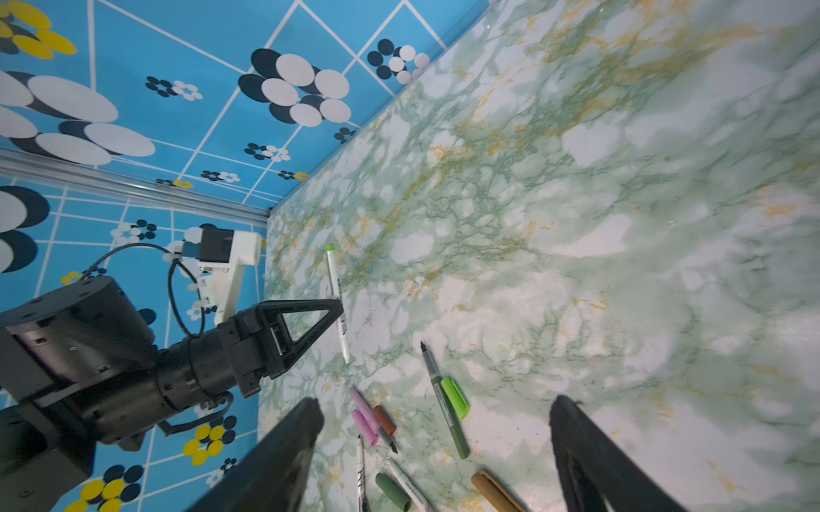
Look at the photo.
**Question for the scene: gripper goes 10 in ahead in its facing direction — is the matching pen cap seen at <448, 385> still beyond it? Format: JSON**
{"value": false}

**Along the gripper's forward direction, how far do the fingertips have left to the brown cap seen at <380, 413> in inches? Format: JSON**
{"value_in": 7}

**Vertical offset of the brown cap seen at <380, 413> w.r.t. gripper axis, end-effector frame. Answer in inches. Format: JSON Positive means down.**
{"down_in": 11}

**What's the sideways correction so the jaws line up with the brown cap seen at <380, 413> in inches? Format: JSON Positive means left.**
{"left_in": 3}

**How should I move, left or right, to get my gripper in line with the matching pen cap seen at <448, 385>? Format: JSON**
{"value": "right"}

